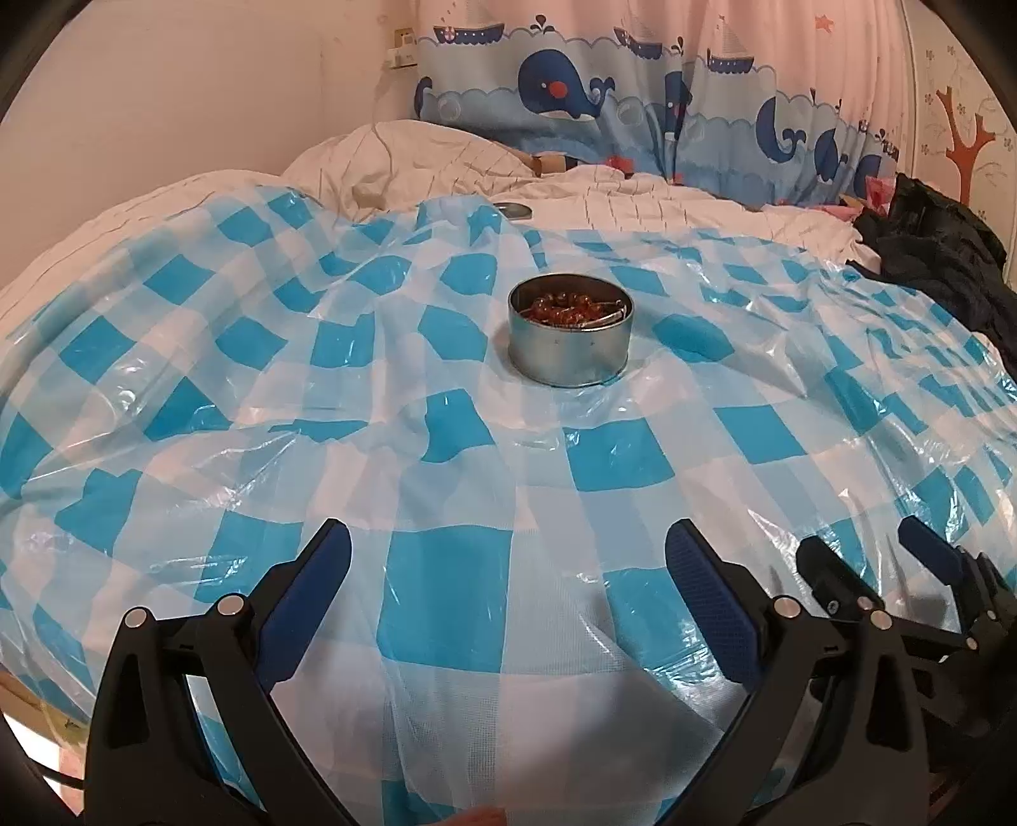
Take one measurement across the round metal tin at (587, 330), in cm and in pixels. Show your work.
Actual span ~ 8.9 cm
Edges: (509, 330), (631, 331)
Apparent span = sqrt((631 - 509)**2 + (331 - 330)**2) = 122 px
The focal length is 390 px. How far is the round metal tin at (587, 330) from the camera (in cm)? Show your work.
Distance = focal length * actual span / apparent span = 390 * 8.9 / 122 = 28.5 cm
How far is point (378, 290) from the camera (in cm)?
34.9
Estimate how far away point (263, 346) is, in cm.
29.3
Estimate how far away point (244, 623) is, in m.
0.059
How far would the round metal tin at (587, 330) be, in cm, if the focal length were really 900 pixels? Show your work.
Distance = focal length * actual span / apparent span = 900 * 8.9 / 122 = 65.7 cm
